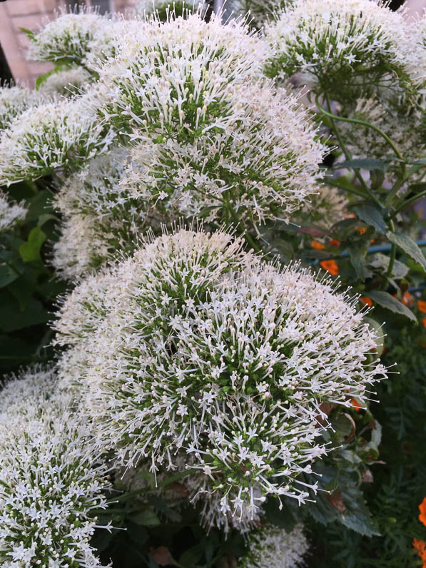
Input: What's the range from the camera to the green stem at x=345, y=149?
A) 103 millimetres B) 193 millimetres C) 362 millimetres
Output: C
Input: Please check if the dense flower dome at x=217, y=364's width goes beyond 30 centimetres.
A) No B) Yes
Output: A
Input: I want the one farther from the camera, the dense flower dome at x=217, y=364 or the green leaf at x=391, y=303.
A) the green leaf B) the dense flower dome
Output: A
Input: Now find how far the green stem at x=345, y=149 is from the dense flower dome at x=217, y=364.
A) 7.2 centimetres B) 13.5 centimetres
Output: B
